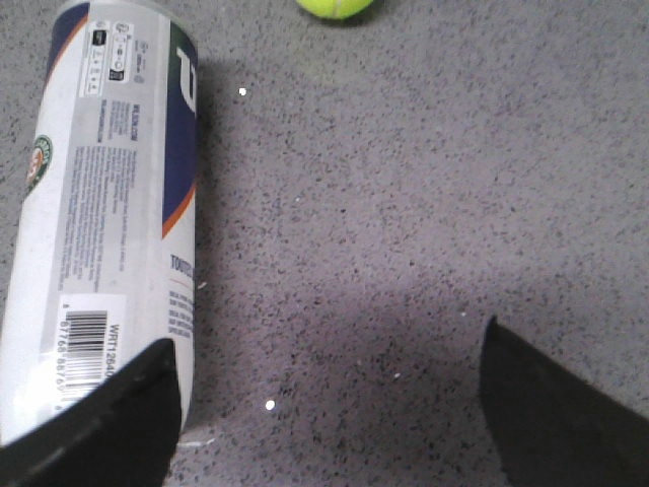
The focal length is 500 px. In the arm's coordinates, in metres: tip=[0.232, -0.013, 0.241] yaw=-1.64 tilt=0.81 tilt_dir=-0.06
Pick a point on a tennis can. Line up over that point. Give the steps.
Tennis can: at (102, 281)
Where the gripper would land: (339, 425)
Error right in the picture ≈ -0.088 m
Error up in the picture ≈ 0.046 m
Picture right, in the arm's axes = (cos(yaw), sin(yaw)) = (cos(-1.64), sin(-1.64)) = (-0.069, -0.998)
Picture up, in the arm's axes = (-sin(yaw), cos(yaw)) = (0.998, -0.069)
Move = error right × picture right + error up × picture up = -0.088 × (-0.069, -0.998) + 0.046 × (0.998, -0.069) = (0.052, 0.085) m
Target = tip + move = (0.232, -0.013) + (0.052, 0.085) = (0.284, 0.072) m
Length of the move = √(0.052² + 0.085²) = 0.100 m
Lined up before the move (within 0.02 m)? 0.100 ≥ 0.02, so no
